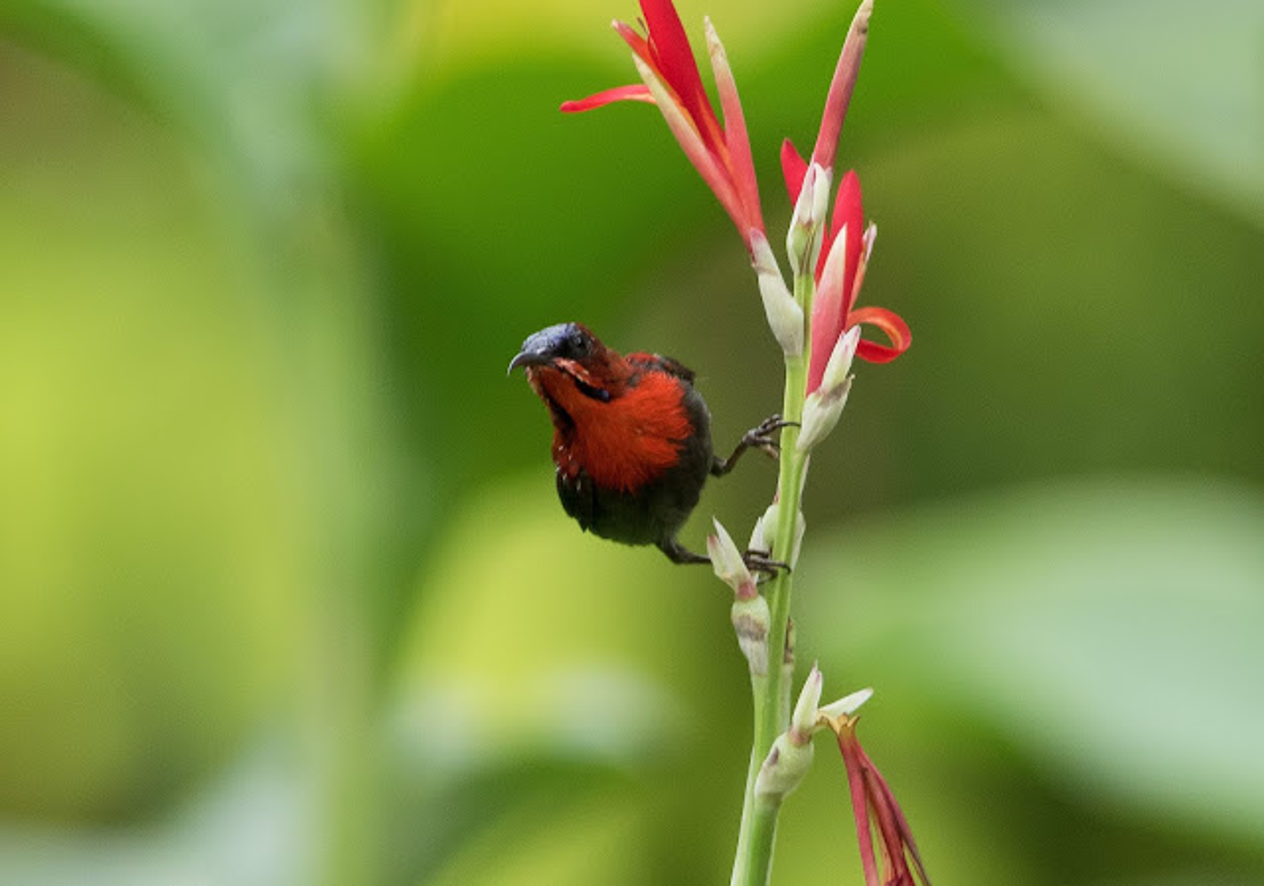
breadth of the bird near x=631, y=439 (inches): 1.8
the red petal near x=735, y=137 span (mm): 49
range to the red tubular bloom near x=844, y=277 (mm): 542
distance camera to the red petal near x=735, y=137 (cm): 54.1
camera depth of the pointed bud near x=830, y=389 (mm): 520
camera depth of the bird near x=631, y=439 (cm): 59.1
